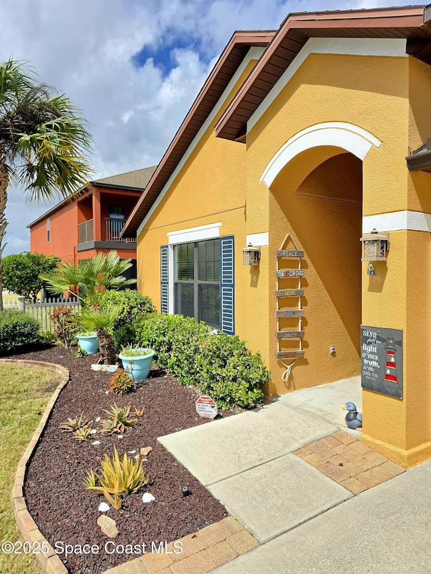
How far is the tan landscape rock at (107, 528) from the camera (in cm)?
302.0
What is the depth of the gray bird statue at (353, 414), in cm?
469.5
